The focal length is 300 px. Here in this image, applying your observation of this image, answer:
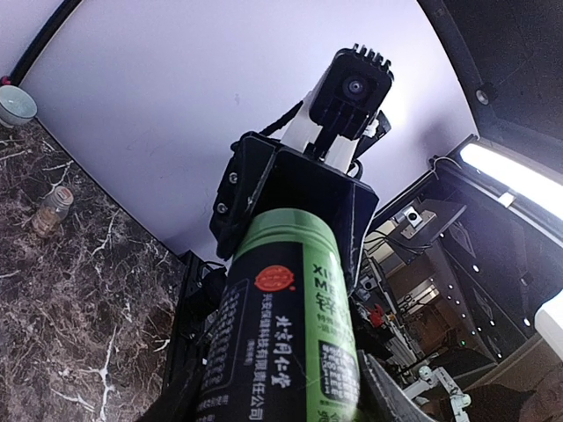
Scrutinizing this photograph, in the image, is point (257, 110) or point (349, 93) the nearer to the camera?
point (349, 93)

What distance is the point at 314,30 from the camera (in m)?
0.631

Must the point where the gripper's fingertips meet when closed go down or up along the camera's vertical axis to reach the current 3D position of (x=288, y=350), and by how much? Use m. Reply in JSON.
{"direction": "up", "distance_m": 0.019}

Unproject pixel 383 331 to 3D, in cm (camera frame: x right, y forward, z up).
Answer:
(143.9, 359.5, -155.7)

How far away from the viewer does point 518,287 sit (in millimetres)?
3511

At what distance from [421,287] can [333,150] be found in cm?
637.4

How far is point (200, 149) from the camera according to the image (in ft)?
2.405

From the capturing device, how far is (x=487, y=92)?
2034mm

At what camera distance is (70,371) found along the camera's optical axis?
1.066 ft

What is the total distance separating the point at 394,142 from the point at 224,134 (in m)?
0.460

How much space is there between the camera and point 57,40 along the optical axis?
1.808 feet

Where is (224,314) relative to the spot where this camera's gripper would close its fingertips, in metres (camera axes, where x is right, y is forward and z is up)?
(-0.018, 0.001, 0.021)

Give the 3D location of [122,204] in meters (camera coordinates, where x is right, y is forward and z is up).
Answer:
(-0.418, 0.767, 0.023)

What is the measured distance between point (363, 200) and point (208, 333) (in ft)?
1.912

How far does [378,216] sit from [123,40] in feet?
2.788

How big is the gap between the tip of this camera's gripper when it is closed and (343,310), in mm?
30

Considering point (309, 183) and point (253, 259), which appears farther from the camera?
point (309, 183)

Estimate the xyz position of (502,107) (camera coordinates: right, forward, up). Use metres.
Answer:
(2.105, 2.105, 0.965)

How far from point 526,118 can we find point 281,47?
274.3 cm

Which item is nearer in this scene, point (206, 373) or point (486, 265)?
point (206, 373)

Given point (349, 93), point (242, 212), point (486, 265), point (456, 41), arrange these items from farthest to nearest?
point (486, 265) > point (456, 41) > point (349, 93) > point (242, 212)

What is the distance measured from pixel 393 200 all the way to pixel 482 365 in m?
2.177

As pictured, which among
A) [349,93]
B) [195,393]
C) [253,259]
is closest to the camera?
[195,393]

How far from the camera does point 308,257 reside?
106mm

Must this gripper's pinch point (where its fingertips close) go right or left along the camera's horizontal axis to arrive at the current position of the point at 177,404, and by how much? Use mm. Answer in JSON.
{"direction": "left", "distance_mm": 27}

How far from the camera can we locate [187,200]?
0.790 meters

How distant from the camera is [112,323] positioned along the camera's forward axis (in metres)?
0.455
